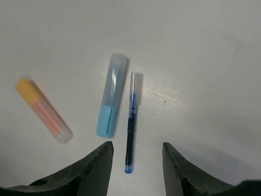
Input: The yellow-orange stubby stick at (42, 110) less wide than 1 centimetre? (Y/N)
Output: N
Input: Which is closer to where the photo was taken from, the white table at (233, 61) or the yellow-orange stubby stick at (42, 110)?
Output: The white table, by the look of it.
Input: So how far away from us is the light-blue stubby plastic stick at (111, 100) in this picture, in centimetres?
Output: Looks like 28.1 centimetres.
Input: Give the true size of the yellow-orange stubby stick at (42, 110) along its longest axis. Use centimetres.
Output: Maybe 12.1 centimetres.
